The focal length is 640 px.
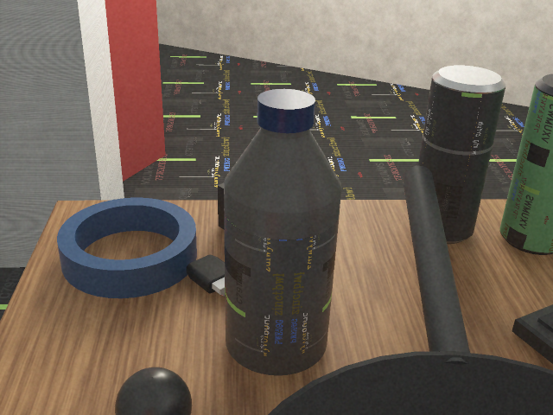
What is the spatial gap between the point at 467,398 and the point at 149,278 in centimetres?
22.2

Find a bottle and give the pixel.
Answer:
(280,240)

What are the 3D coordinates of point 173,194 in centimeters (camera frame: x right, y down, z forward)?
(-30.9, -4.0, 192.0)

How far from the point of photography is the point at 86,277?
1.448ft

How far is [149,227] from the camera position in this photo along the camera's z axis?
51.9 cm

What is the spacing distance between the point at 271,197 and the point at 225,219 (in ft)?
0.136

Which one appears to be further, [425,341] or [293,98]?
[425,341]

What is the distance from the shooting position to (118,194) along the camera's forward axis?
1721 millimetres

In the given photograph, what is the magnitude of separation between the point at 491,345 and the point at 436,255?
7.3 centimetres

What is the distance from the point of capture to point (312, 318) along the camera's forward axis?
1.222 feet

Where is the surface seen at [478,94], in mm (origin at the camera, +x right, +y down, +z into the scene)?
(142, -79, 451)

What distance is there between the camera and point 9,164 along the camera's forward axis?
4.693 feet

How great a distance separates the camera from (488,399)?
340mm

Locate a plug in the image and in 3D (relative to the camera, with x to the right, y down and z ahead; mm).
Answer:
[208, 273], at (-48, 47, 455)

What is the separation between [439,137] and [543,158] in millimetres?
77

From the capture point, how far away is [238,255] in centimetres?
35.4

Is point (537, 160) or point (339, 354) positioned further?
point (537, 160)

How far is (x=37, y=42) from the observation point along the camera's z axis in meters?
1.300

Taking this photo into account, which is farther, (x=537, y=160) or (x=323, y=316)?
(x=537, y=160)
